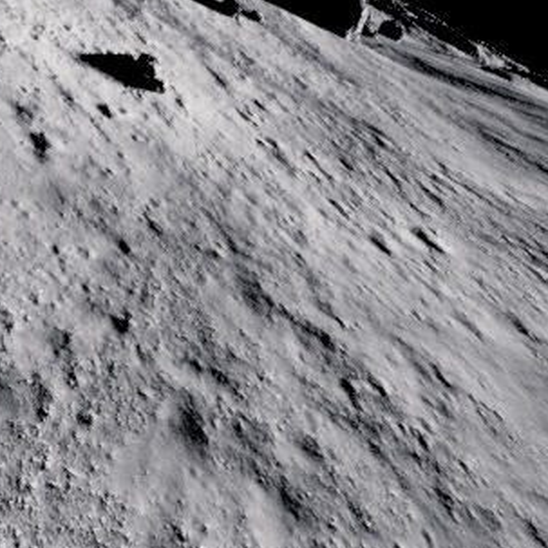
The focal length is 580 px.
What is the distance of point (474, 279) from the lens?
62.0 ft

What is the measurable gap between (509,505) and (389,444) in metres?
2.40

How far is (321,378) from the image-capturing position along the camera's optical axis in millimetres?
11299

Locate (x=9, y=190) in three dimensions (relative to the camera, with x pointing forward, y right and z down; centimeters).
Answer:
(1168, -477, -165)

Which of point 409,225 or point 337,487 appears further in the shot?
point 409,225

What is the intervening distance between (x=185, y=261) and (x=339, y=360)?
147 inches

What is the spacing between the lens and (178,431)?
29.6 feet

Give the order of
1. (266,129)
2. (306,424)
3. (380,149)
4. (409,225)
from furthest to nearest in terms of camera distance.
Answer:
(380,149) > (266,129) > (409,225) > (306,424)

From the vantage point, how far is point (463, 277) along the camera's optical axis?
733 inches

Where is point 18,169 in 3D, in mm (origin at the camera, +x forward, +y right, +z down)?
(12361, -4916, -2186)

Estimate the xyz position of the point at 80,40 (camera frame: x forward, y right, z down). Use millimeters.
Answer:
(20077, -6420, -7997)

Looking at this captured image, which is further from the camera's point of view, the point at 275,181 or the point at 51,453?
the point at 275,181

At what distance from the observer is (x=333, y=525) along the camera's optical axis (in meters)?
8.76

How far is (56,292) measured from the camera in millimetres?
10214

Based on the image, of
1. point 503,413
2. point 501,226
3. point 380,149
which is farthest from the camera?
point 380,149

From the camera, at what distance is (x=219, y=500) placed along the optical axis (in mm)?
8404

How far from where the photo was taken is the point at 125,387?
925cm

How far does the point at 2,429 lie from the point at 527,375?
39.0 ft

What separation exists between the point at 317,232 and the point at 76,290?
778cm

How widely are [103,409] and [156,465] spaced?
1.08m

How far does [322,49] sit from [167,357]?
4355 cm

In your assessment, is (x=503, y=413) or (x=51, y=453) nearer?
(x=51, y=453)

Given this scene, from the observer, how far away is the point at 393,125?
35.9m
